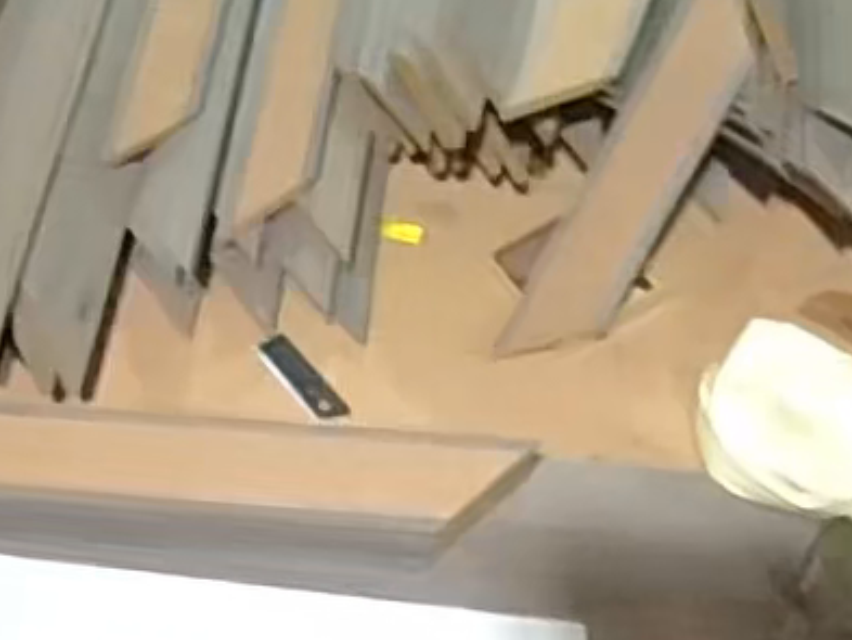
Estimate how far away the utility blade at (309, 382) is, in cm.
63.4
